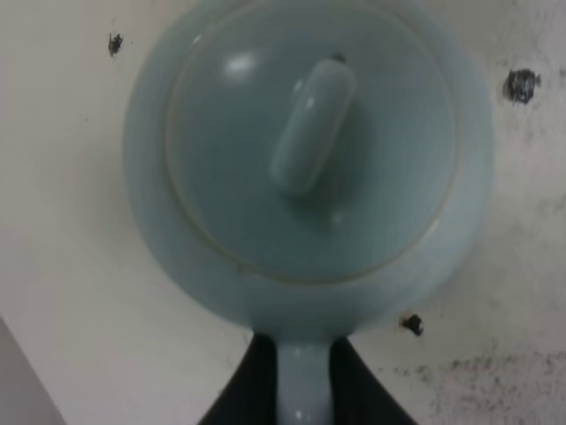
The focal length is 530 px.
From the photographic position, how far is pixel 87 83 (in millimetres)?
259

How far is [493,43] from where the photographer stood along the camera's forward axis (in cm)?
17.4

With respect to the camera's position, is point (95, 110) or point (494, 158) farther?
point (95, 110)

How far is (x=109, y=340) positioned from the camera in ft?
1.086

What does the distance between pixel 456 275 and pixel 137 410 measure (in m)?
0.232

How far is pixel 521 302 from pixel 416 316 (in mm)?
42

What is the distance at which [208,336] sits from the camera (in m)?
0.290

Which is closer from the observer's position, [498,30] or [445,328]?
[498,30]

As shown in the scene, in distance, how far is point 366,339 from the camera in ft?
0.796

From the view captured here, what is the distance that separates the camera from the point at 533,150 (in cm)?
18.1

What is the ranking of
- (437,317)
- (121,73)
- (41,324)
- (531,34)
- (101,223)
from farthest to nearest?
(41,324) → (101,223) → (121,73) → (437,317) → (531,34)

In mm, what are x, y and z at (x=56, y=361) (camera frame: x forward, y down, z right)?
(365, 98, -156)

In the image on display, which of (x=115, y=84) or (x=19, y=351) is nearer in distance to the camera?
(x=115, y=84)

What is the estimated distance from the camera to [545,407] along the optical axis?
0.216 meters

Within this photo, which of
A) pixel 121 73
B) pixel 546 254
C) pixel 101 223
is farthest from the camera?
pixel 101 223

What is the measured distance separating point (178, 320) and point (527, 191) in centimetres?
19.2

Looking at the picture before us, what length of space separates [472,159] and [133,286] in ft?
0.652

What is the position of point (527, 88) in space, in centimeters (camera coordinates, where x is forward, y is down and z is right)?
(17.5, -4.1, 7.7)

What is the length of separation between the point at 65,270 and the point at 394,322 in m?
0.202

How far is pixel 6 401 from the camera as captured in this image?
37.5cm

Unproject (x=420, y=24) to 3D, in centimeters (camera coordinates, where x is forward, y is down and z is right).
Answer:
(17.8, -6.3, 4.4)

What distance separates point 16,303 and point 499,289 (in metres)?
0.305

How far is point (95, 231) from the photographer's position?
29.8 cm
